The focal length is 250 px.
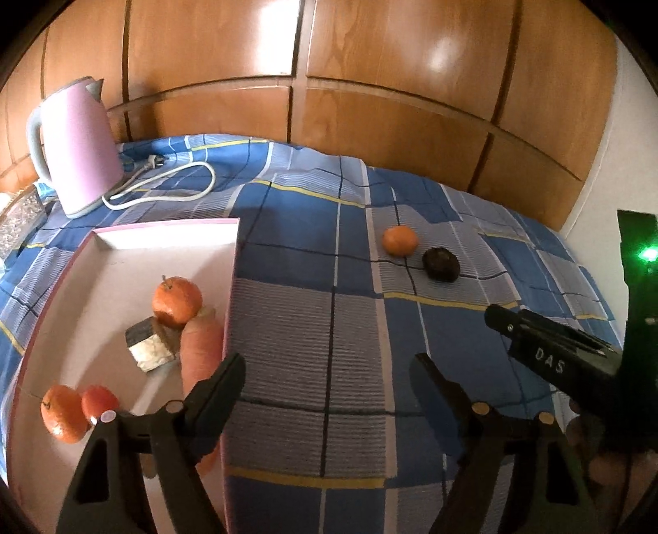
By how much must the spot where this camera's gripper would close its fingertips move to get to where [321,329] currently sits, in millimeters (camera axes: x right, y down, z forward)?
(-3, -2, 57)

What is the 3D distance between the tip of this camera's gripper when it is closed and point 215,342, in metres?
0.065

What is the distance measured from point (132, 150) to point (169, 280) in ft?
1.498

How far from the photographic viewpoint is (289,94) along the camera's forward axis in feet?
1.127

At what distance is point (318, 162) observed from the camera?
1.136ft

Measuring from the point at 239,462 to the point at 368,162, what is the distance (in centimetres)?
48.2

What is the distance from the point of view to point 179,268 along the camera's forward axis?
0.668ft

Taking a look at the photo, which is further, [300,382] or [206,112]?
[206,112]

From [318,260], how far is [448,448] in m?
0.202

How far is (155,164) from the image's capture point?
1.250ft

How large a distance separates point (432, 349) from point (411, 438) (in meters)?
0.076

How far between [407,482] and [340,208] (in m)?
0.298

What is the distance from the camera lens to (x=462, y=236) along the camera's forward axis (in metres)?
0.305

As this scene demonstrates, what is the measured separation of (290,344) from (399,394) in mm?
84

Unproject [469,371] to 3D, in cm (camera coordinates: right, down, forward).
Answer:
(11.6, 6.9, 17.3)

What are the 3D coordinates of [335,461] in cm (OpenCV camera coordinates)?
(0.5, 10.1, 12.0)

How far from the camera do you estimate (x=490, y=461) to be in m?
0.045

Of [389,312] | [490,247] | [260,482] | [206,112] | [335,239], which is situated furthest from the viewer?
[206,112]

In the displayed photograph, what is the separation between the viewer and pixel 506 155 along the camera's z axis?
0.380m

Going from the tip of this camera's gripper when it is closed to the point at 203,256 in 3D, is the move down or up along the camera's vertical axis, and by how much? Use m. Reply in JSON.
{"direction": "up", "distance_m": 0.063}

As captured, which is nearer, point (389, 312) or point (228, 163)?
point (389, 312)

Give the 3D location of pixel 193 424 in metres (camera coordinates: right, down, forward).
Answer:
(-0.041, 0.043, 0.061)

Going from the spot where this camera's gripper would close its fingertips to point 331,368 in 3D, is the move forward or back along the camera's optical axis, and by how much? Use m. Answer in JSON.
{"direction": "forward", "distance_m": 0.035}

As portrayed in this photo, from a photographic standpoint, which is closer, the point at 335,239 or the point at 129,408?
the point at 129,408

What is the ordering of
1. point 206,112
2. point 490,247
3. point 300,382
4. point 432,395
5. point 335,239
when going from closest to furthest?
point 432,395
point 300,382
point 335,239
point 490,247
point 206,112

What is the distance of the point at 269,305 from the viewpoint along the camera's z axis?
196 mm

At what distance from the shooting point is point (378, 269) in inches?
9.71
